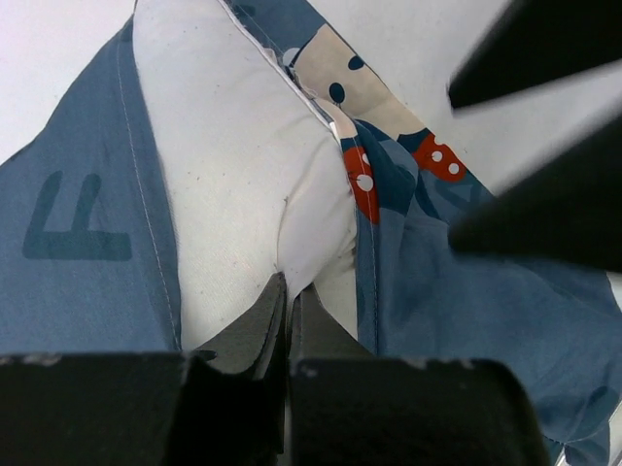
Estimate depth: the plump white stuffed pillow near [234, 164]. 19.1 centimetres
How far away does the spot at pixel [561, 50] sit from the point where this was shot? 13.3 centimetres
I want to know how far the spot at pixel [470, 412] is from the camera. 3.0 centimetres
Please tell me the depth of the spot at pixel [586, 109] as seen from the camera. 32.8 centimetres
